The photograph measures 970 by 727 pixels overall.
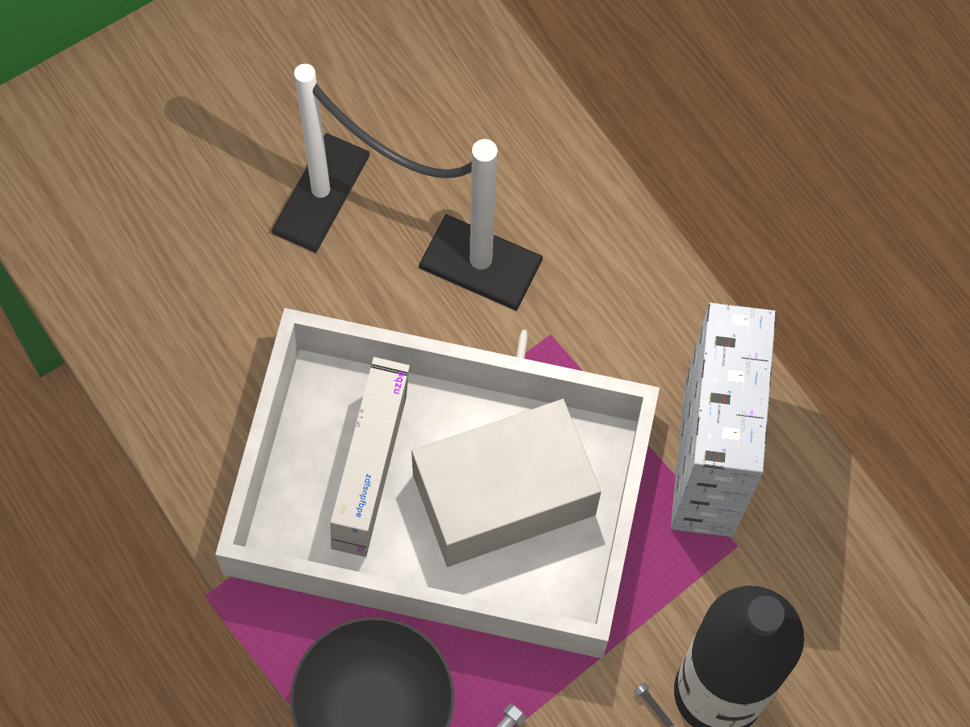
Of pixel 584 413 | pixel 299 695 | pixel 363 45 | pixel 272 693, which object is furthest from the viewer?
pixel 272 693

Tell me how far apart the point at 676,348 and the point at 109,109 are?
659 mm

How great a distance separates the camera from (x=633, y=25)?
119.97 inches

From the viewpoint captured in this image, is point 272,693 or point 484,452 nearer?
point 484,452

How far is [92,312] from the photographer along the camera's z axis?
207.4 cm

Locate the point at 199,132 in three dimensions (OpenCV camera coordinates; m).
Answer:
(-0.306, -0.248, 2.151)

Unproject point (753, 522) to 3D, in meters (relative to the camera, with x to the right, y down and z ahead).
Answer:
(0.268, 0.158, 2.004)

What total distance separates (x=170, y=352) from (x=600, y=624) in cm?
52.9

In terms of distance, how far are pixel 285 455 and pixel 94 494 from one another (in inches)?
32.54

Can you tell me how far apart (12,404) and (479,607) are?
114.4cm

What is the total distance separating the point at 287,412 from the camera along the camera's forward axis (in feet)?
6.68

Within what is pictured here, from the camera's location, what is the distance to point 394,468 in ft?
6.61

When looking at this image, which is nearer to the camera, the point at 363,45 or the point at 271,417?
the point at 271,417

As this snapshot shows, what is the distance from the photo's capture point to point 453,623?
6.402 ft

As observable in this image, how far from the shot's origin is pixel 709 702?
181.5 cm

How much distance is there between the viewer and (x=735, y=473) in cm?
181.5

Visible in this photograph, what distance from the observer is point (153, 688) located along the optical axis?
2673mm
